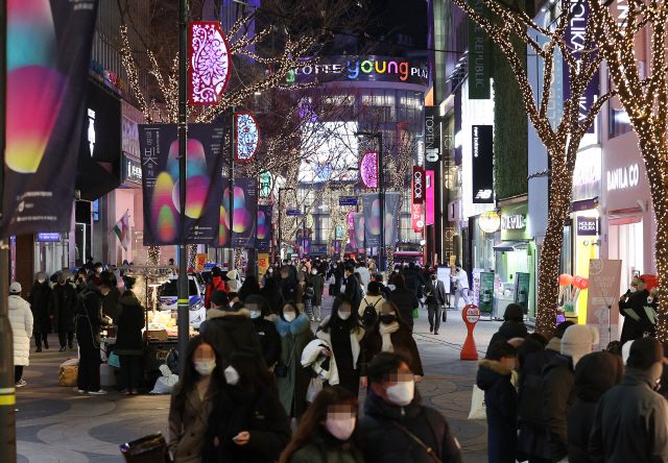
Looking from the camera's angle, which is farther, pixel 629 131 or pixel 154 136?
pixel 629 131

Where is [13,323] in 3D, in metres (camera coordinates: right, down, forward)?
(-5.08, 1.46, 13.70)

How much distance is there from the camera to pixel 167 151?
11.8m

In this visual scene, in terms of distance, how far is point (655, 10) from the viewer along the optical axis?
10.7 meters

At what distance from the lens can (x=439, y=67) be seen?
60.6 m

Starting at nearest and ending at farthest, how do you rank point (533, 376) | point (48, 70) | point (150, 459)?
point (48, 70)
point (150, 459)
point (533, 376)

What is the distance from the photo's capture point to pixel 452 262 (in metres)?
44.0

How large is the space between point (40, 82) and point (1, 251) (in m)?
0.90

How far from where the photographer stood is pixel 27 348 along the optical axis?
13914 mm

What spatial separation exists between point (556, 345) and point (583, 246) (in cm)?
1783

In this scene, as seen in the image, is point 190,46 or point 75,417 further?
point 190,46

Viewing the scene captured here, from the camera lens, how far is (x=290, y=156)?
46.1 meters

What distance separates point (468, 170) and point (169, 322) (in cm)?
2638

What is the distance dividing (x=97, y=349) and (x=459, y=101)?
118ft

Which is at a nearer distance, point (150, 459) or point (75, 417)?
point (150, 459)

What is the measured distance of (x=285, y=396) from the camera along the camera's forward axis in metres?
9.47

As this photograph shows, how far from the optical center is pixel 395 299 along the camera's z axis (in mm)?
14641

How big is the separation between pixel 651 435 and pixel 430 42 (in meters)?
63.2

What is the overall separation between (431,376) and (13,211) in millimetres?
11513

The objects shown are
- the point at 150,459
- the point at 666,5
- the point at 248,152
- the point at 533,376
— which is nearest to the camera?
the point at 150,459

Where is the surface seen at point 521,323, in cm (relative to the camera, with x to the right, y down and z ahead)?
(201, 99, 928)

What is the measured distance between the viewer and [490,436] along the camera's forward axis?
7.34m

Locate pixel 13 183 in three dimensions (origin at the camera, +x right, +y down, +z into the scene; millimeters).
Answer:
(-1651, -250, 4449)
